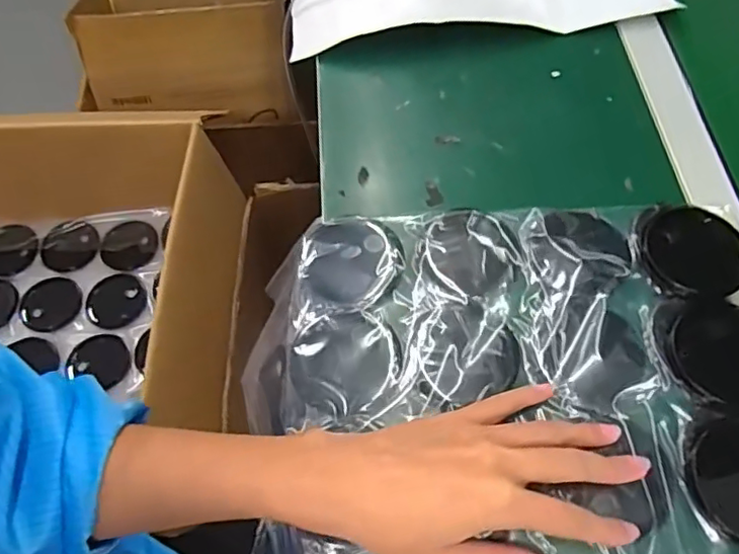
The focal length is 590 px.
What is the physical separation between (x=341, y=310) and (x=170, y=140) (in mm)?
414

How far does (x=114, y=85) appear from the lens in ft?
3.46

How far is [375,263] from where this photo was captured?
0.44m

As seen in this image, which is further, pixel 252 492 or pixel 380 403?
pixel 380 403

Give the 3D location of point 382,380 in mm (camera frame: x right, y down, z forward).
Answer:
(9, 69, 393)

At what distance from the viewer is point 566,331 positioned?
40.8cm

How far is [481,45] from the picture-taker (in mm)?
552

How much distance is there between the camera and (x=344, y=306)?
1.391 feet

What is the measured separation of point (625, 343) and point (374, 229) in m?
0.20

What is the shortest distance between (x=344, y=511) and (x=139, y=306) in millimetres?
556

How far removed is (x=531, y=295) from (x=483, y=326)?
0.05m

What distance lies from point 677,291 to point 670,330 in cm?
3.7

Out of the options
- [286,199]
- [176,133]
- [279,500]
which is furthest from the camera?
[286,199]

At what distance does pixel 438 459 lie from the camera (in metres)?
0.33

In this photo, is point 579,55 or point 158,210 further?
point 158,210

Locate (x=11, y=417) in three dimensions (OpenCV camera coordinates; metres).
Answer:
(-0.199, 0.079, 0.332)

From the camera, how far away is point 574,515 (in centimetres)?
32.6

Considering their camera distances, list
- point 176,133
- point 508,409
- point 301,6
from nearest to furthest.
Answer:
point 508,409, point 301,6, point 176,133

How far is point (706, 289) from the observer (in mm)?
423

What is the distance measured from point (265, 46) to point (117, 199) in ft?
1.17

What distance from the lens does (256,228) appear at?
30.93 inches

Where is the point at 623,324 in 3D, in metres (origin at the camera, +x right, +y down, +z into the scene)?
(0.180, 0.034, 0.414)

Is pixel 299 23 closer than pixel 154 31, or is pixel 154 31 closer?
pixel 299 23
